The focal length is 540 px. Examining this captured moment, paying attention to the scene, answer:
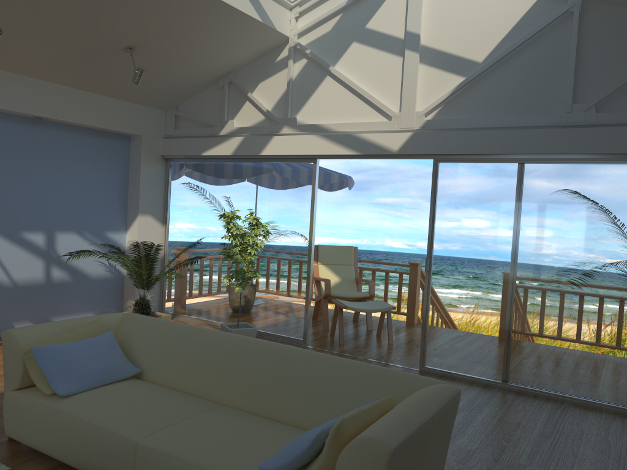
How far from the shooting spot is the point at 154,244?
20.1 ft

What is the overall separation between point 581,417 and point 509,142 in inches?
87.7

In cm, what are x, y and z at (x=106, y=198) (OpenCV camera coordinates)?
(-240, -42, 632)

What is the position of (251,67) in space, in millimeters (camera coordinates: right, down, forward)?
(-697, -1884, 6087)

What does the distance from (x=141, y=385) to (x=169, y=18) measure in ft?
10.9

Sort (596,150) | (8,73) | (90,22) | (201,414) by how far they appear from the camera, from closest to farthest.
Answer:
(201,414) < (596,150) < (90,22) < (8,73)

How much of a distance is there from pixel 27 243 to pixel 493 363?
184 inches

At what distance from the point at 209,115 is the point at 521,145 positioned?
3581 mm

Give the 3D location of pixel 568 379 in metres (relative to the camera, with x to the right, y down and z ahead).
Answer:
(2.06, 1.17, 4.40)

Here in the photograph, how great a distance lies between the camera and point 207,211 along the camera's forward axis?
648cm

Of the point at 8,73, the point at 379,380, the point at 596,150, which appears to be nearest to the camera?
the point at 379,380

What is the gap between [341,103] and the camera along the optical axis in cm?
549

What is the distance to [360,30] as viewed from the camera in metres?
5.38

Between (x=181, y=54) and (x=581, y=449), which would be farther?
(x=181, y=54)

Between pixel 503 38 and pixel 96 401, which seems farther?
pixel 503 38

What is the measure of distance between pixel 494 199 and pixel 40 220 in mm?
4508

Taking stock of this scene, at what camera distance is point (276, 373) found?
2899 millimetres

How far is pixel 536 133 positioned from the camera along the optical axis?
4442 mm

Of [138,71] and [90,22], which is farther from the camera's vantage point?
[138,71]

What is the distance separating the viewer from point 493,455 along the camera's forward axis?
10.9 ft

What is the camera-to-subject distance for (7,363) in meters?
3.06

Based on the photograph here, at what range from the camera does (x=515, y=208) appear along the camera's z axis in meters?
4.60

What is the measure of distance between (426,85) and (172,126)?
322 centimetres
